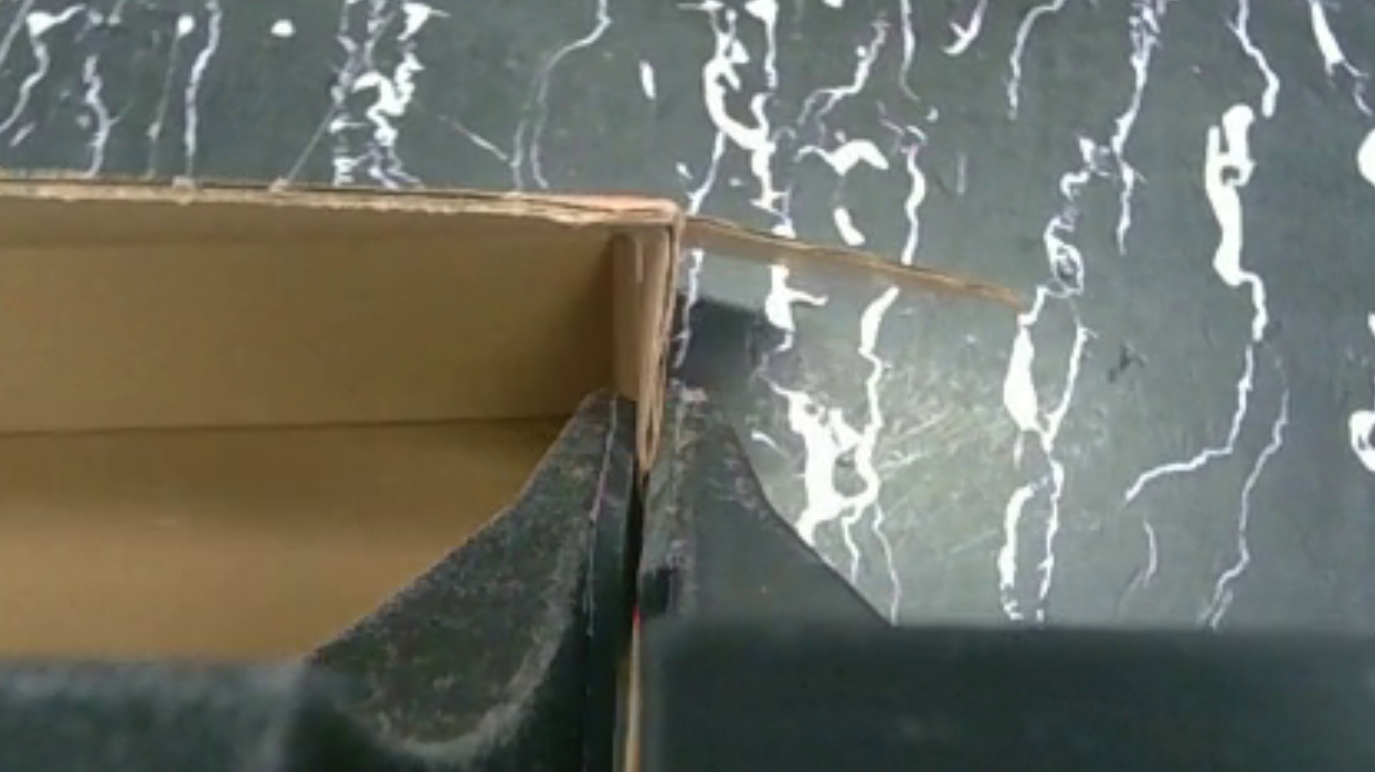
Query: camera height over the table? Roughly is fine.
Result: 39 centimeters
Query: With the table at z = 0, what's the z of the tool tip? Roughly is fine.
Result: 24 centimeters
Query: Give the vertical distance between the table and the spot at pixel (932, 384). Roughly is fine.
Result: 0 centimeters
